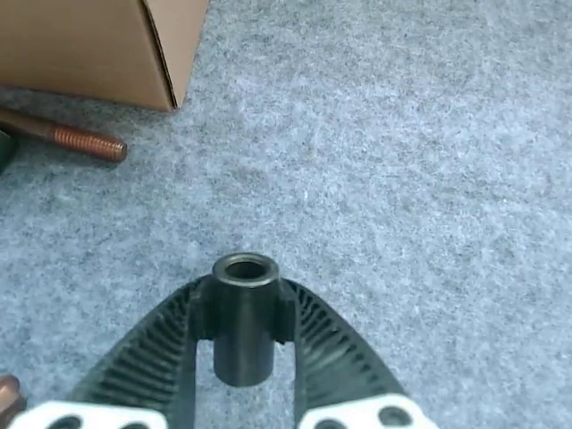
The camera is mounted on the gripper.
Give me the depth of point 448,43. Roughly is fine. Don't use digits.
nineteen centimetres

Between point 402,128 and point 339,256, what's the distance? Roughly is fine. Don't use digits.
six centimetres

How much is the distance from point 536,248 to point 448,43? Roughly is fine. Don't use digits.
ten centimetres

